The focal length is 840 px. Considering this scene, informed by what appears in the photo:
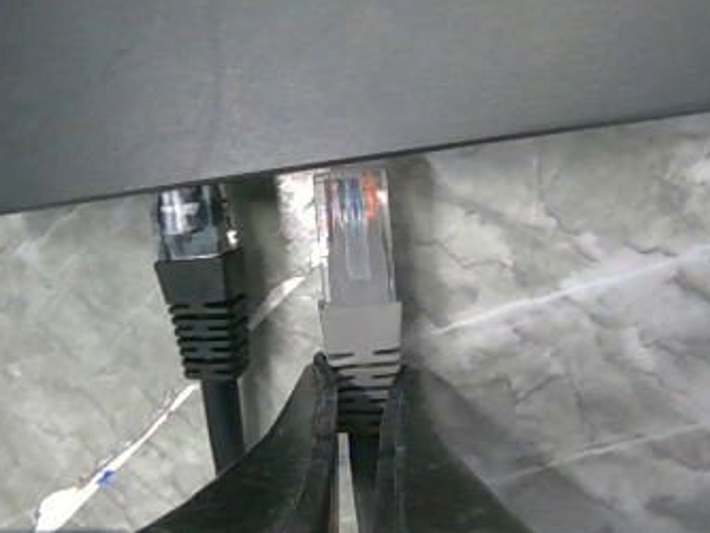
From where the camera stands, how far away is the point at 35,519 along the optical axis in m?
0.179

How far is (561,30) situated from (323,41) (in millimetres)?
33

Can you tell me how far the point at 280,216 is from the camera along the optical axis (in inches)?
6.02

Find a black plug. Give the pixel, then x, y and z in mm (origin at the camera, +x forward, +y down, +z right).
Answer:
(195, 263), at (142, 0, -27)

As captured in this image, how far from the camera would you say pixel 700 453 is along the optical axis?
0.456ft

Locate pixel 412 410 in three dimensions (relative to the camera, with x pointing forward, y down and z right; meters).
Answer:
(0.117, 0.020, 0.008)

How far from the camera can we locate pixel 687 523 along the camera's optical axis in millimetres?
141

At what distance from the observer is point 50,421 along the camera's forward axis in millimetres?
174

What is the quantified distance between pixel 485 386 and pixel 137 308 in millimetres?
68

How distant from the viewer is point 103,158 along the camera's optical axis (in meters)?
0.134

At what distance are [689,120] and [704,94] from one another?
0.025m

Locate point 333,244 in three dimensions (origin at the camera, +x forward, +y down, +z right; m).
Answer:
(0.138, -0.004, -0.003)

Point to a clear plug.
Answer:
(357, 256)

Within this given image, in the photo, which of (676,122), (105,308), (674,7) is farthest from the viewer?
(105,308)

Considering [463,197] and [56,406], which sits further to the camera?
[56,406]

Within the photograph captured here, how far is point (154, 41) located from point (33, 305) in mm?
69

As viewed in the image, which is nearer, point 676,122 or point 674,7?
point 674,7

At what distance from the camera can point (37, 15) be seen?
132mm

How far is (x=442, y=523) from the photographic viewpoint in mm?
79
